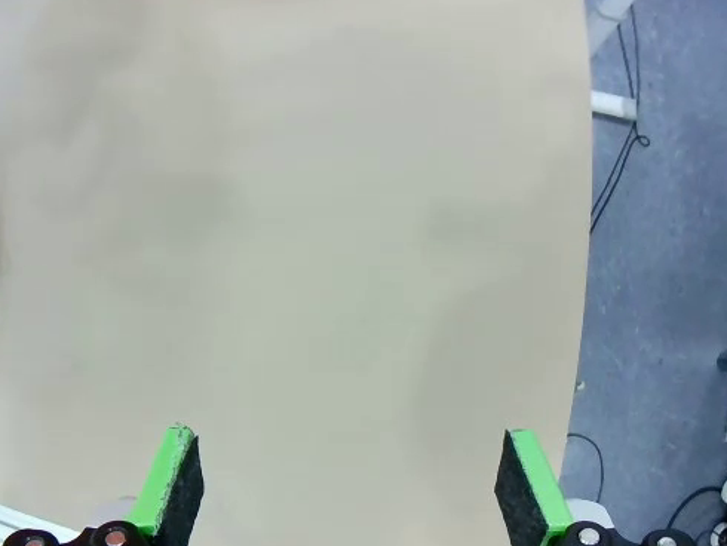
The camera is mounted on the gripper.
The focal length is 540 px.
(1) Relative to the camera, is the surface at (704, 103) nearer than the surface at (276, 330)? Return a boolean.
Solution: False
(2) Please determine how far apart the surface at (276, 330) and the surface at (312, 459) are. Report lengths in m.
Solution: 0.105
(3) Which one is closer up, the surface at (628, 471) or the surface at (395, 344)?
Solution: surface at (395, 344)
(4) How far into the scene is the surface at (312, 459), counting from the camera, in m?
Solution: 0.403
